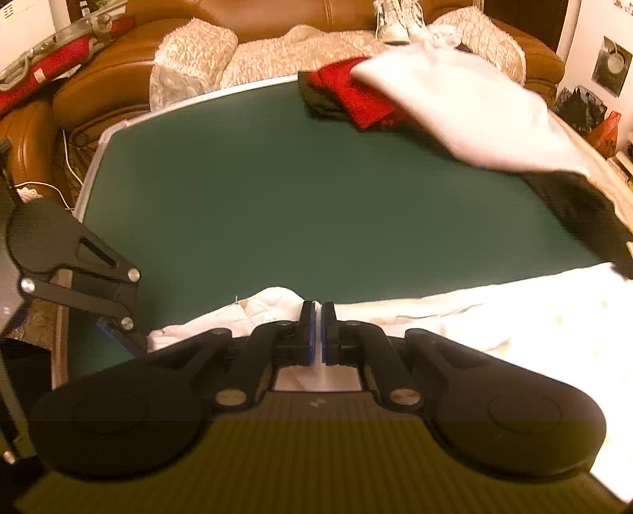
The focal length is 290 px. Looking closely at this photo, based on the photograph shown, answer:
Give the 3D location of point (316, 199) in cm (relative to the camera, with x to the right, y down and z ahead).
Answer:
(-0.3, -5.1, 28.2)

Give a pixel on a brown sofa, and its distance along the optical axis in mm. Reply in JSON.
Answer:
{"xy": [103, 95], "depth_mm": 588}

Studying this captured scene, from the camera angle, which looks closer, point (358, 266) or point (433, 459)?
point (433, 459)

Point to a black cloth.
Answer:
(586, 214)

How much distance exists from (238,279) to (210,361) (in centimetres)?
16.1

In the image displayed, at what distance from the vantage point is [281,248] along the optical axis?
24.9 centimetres

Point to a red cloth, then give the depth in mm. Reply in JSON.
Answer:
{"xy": [356, 99], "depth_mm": 328}

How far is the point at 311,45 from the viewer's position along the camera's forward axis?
875 mm

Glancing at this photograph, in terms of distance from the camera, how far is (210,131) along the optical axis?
36.4 cm

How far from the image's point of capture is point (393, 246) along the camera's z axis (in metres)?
0.248

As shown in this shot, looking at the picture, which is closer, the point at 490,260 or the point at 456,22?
the point at 490,260

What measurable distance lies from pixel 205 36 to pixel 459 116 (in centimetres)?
87.8

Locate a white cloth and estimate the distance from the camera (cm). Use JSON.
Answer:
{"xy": [467, 115], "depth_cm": 30.3}

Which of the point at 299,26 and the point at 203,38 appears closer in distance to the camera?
the point at 203,38

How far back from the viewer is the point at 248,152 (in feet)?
1.081

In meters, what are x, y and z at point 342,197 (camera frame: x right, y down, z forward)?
(0.021, -0.052, 0.283)

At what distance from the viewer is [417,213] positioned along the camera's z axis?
271mm

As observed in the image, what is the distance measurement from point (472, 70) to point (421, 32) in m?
0.911

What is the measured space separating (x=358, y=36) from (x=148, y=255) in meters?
1.213

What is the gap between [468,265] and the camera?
236 millimetres

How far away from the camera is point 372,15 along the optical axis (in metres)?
1.035
